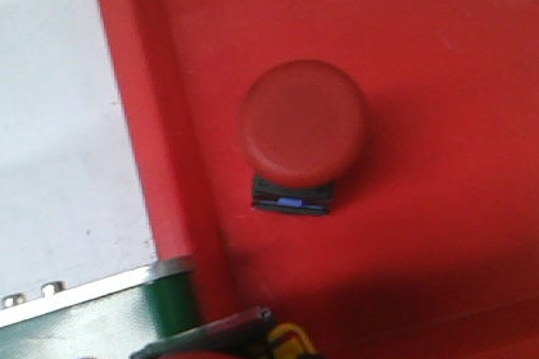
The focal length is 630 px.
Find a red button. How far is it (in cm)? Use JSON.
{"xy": [306, 108], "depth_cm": 18.6}
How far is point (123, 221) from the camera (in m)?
0.268
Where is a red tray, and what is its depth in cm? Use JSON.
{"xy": [451, 281], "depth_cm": 24.4}
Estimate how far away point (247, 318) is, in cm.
14.0
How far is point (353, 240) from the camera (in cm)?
25.0
